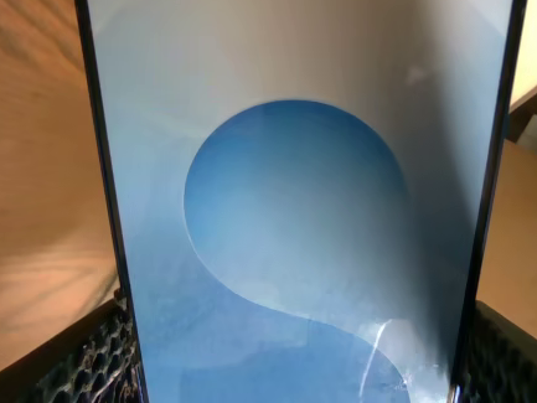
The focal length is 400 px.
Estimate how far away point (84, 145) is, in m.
0.33
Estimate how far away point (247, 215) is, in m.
0.08
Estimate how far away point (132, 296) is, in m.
0.09
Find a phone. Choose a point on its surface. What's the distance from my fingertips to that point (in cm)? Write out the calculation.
Where the fingertips would meet: pixel (295, 322), depth ~ 9.5 cm
Phone: pixel (300, 76), depth ~ 7.5 cm
Ahead = object depth - fingertip depth = 7.5 - 9.5 = -2.0 cm
Right of the fingertips ~ 0.1 cm
Down from the fingertips ~ -5.3 cm
Distance = sqrt(ahead**2 + right**2 + down**2) = sqrt((-2.0)**2 + 0.1**2 + (-5.3)**2) = 5.7 cm
